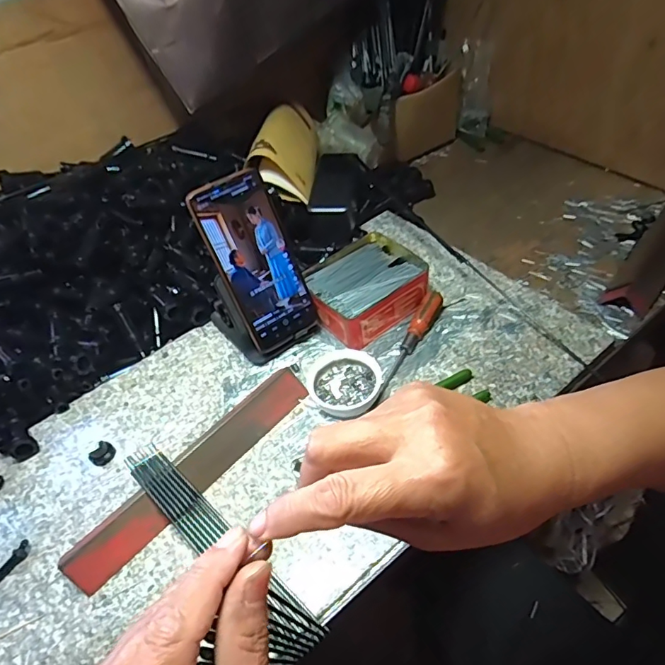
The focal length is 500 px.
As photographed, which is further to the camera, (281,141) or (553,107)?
(553,107)

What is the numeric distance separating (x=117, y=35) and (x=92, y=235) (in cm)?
25.2

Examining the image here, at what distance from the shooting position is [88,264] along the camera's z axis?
23.78 inches

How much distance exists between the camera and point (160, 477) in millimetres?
431

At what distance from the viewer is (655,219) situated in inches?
26.12

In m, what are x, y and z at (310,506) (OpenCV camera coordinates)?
(-0.008, 0.067, 0.183)

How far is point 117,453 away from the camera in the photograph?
0.50 metres

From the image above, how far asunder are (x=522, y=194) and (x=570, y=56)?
200 mm

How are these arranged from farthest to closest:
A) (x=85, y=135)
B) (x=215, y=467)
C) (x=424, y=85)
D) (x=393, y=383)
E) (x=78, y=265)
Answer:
(x=424, y=85) > (x=85, y=135) > (x=78, y=265) > (x=393, y=383) > (x=215, y=467)

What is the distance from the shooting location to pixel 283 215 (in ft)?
2.17

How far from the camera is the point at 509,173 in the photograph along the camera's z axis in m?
0.81

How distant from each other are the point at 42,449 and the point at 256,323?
25.6cm

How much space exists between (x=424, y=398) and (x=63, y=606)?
0.38 meters

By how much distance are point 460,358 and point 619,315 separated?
8.11 inches

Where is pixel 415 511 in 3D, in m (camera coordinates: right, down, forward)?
(0.032, 0.068, 0.178)

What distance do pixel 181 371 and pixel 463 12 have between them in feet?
2.38

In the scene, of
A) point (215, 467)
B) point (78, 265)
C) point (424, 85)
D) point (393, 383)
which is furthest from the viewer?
point (424, 85)

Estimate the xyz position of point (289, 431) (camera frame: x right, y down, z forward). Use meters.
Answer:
(-0.041, 0.102, 0.486)

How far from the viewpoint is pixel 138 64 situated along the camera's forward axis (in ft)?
2.26

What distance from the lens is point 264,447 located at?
478 mm

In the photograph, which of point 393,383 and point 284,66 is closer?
point 393,383

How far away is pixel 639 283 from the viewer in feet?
1.88

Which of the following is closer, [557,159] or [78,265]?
[78,265]
